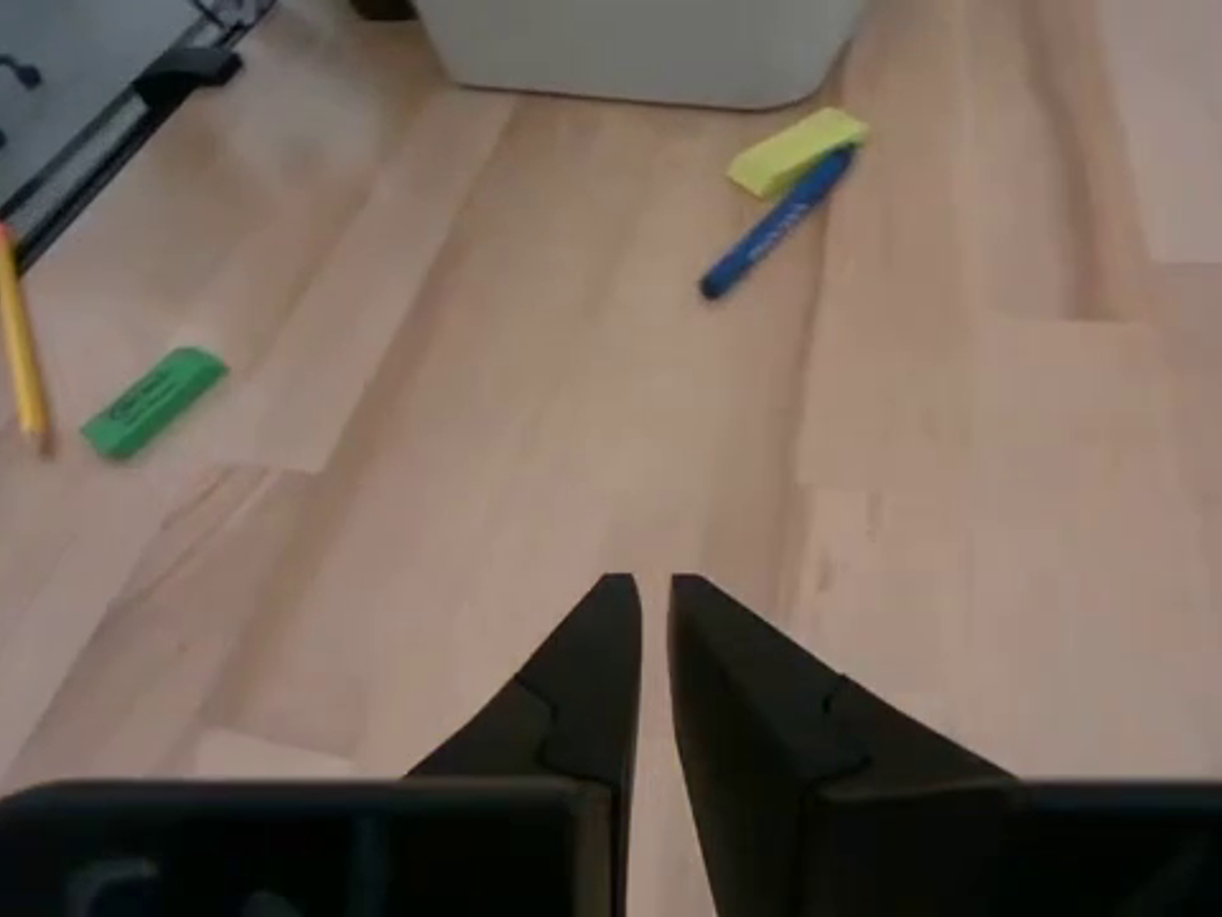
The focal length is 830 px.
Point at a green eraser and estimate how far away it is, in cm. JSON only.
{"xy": [187, 373], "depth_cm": 28.6}
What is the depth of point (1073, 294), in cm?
23.9
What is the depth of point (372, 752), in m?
0.195
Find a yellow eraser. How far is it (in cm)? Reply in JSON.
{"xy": [785, 154], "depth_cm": 29.6}
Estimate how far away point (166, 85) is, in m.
0.447
